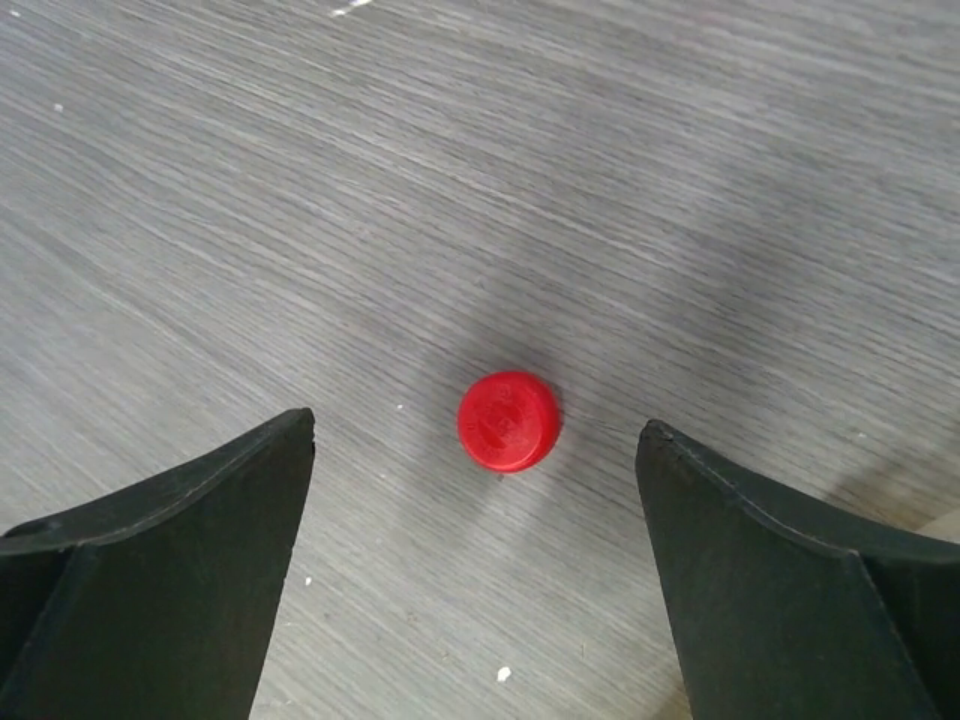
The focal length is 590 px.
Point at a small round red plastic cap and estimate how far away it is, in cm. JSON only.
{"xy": [507, 419], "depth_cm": 18.0}
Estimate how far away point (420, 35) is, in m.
0.201
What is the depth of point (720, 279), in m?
0.169
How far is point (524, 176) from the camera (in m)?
0.189
